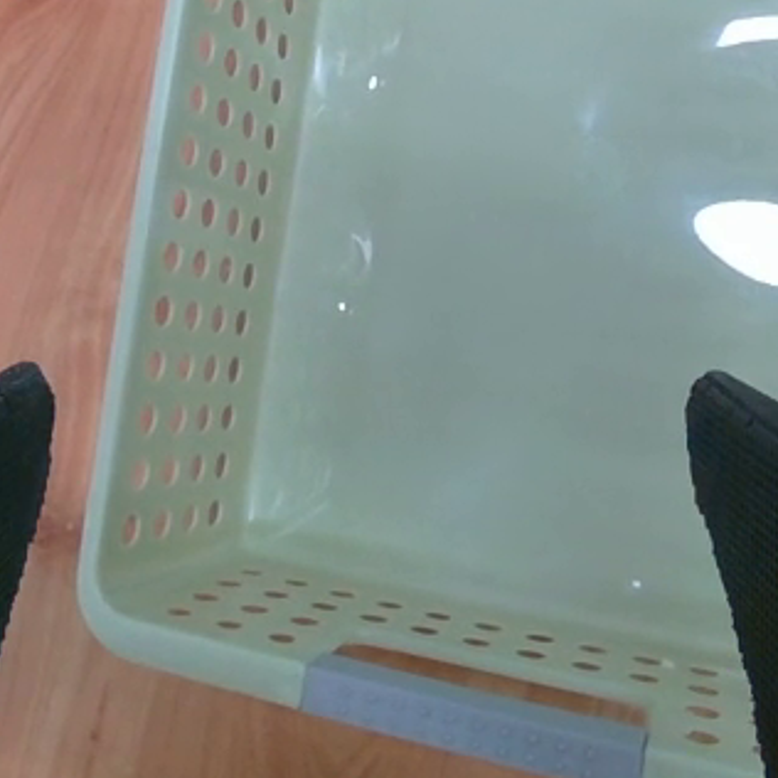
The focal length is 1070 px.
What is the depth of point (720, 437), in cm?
13.7
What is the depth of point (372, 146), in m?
0.35
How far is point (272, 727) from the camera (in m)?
0.34
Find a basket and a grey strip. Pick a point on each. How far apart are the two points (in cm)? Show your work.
Basket: pixel (609, 33), depth ≈ 33.2 cm
Grey strip: pixel (523, 734), depth ≈ 23.7 cm
Gap across the image ≈ 18.1 cm
Depth gap = 33.2 - 23.7 = 9.5 cm
Total distance = sqrt(gap across the image^2 + depth gap^2) = sqrt(18.1^2 + 9.5^2) = 20.4 cm
